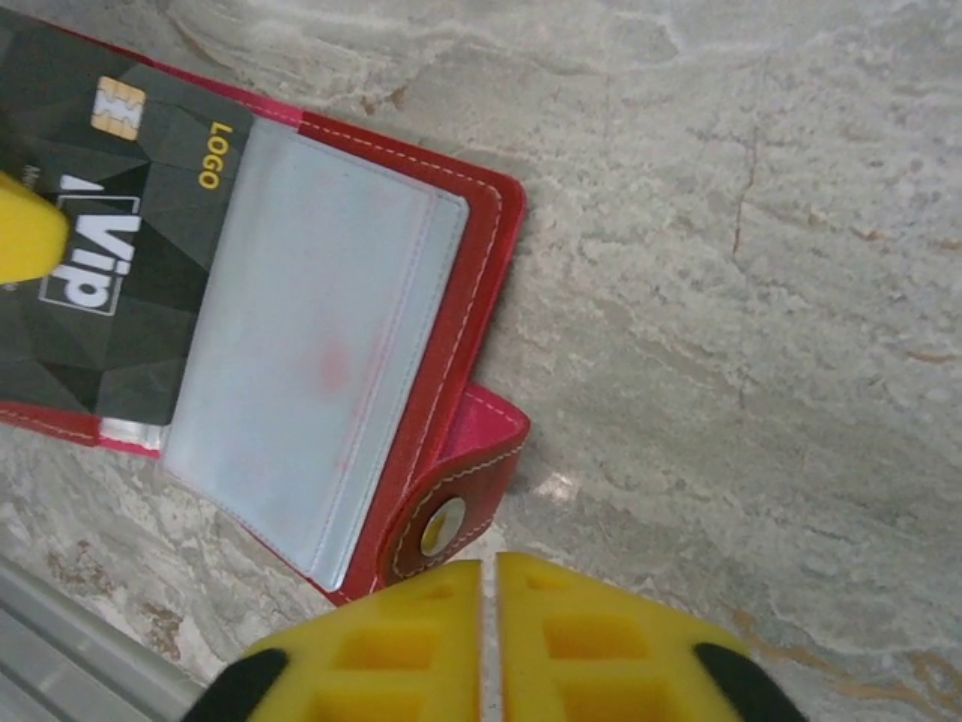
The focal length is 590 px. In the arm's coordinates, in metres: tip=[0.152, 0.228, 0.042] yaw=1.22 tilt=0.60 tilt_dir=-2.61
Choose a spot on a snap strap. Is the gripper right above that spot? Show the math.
Snap strap: at (451, 519)
Spot straight below the gripper: (556, 524)
Gap right in the image ≈ -0.005 m
Gap up in the image ≈ 0.011 m
Image right, in the arm's axes = (cos(yaw), sin(yaw)) = (cos(1.22), sin(1.22)) = (0.344, 0.939)
Image up, in the arm's axes = (-sin(yaw), cos(yaw)) = (-0.939, 0.344)
Move = gap right * image right + gap up * image up = -0.005 * (0.344, 0.939) + 0.011 * (-0.939, 0.344) = (-0.012, -0.001) m
Target = tip + move = (0.152, 0.228) + (-0.012, -0.001) = (0.140, 0.227) m
Length of the move = sqrt((-0.012)^2 + (-0.001)^2) = 0.012 m
Lined up (within 0.02 m)? 0.012 < 0.02, so yes
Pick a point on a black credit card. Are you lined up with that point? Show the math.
Black credit card: at (113, 286)
Spot straight below the gripper: (556, 524)
Gap right in the image ≈ -0.099 m
Gap up in the image ≈ 0.051 m
Image right, in the arm's axes = (cos(yaw), sin(yaw)) = (cos(1.22), sin(1.22)) = (0.344, 0.939)
Image up, in the arm's axes = (-sin(yaw), cos(yaw)) = (-0.939, 0.344)
Move = gap right * image right + gap up * image up = -0.099 * (0.344, 0.939) + 0.051 * (-0.939, 0.344) = (-0.082, -0.075) m
Target = tip + move = (0.152, 0.228) + (-0.082, -0.075) = (0.070, 0.153) m
Length of the move = sqrt((-0.082)^2 + (-0.075)^2) = 0.111 m
Lined up (within 0.02 m)? 0.111 >= 0.02, so no
